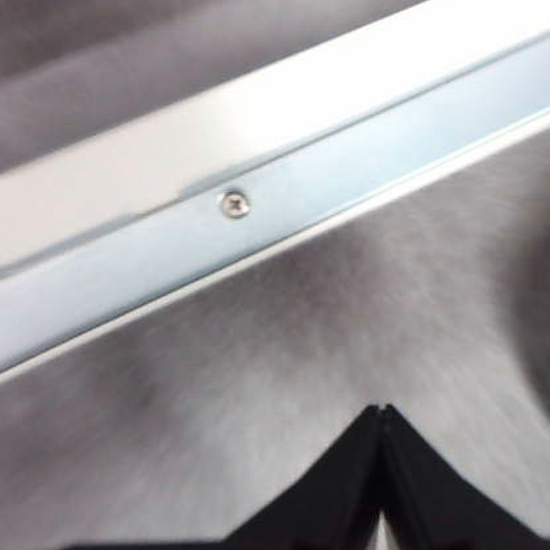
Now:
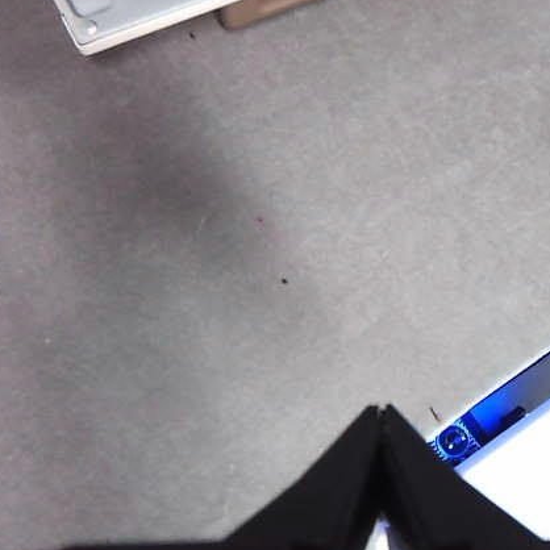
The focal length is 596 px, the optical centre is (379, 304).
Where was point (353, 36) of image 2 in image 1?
[446, 249]
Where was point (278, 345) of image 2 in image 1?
out of view
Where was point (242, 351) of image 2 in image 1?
out of view
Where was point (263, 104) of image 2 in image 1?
[286, 391]
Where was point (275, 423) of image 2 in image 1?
out of view
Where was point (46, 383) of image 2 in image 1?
out of view
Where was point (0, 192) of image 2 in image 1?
out of view
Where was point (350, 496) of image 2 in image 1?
on the gripper
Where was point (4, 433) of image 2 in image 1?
out of view
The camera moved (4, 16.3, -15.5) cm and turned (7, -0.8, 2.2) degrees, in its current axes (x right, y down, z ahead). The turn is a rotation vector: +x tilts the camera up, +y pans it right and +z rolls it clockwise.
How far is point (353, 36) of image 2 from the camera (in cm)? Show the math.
Match in image 1: (446, 249)
Lens distortion: small
Corrected for the turn = (446, 249) rotated by (-7, 0.8, -2.2) degrees = (453, 319)
Parallax in y = 319 − 36 = 283 px
Pixels from centre = 319 − 304 = 15 px
Depth = (focal length × move down − pixels from centre × move ahead) ÷ parallax = (596 × 16.3 − 15 × (-15.5)) ÷ 283 = (9714.8 − (-232.5)) ÷ 283 = 9947.3 ÷ 283 = 35.1 cm
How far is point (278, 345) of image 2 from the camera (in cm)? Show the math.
Match in image 1: out of view, so can't triangulate
Depth by eye ≈ 31.4 cm
